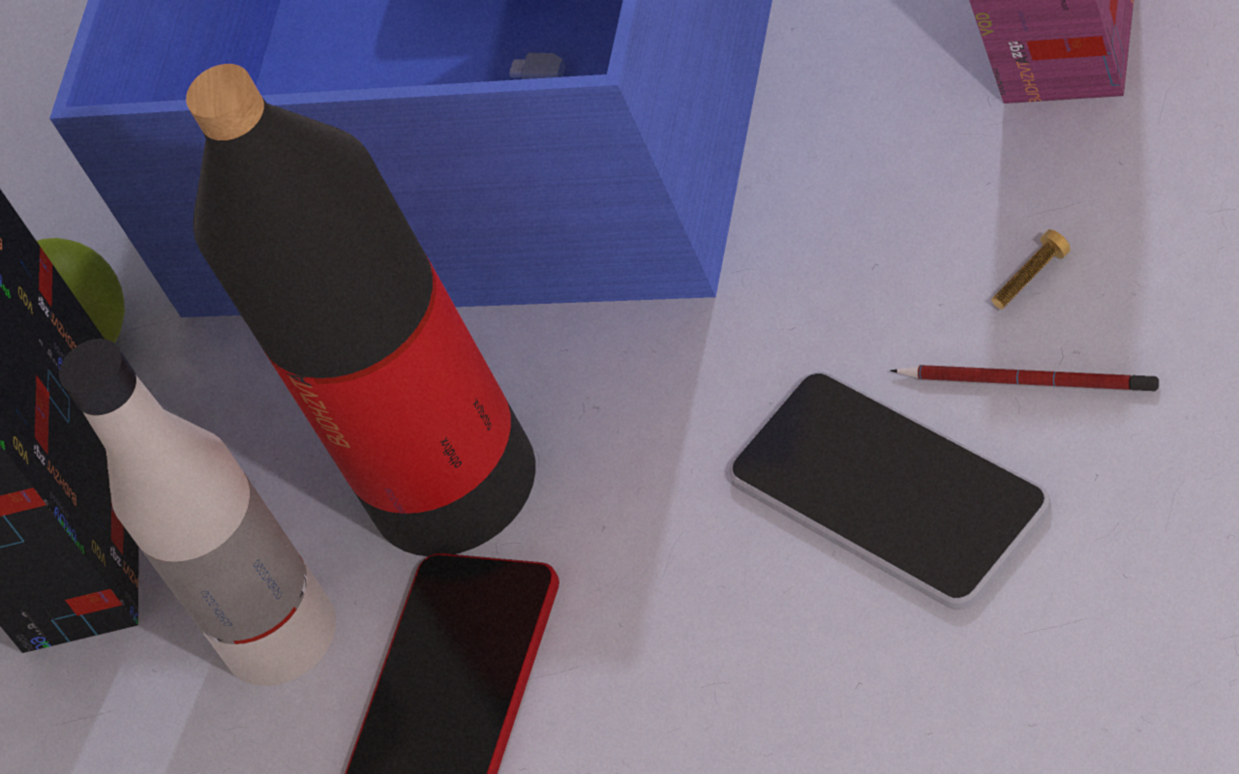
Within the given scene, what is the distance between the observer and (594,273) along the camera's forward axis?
5.988 ft

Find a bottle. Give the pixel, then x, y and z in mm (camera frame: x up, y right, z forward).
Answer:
[355, 320], at (30, -119, 1634)

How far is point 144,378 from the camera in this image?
6.258ft

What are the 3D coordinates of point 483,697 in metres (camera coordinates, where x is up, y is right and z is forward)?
(-0.147, -0.065, 1.715)

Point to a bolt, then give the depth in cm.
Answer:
(1033, 266), 176.3 cm

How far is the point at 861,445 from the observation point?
1734 mm

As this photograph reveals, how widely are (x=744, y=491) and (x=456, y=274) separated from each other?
0.21 meters

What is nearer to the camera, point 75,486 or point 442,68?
point 75,486

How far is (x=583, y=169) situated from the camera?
69.04 inches

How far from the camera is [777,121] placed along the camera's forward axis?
1.88 metres

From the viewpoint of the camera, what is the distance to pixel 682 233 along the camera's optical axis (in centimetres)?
178.4

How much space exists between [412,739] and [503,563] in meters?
0.10

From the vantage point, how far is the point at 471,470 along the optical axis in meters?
1.74

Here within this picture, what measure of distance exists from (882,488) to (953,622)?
0.268ft

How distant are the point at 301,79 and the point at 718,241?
0.30 metres

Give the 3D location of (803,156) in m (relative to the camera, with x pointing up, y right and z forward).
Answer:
(0.119, 0.095, 1.861)

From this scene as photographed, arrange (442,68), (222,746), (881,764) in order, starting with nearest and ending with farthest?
(881,764) < (222,746) < (442,68)

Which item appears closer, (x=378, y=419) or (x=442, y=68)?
(x=378, y=419)

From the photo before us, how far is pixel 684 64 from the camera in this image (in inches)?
70.39
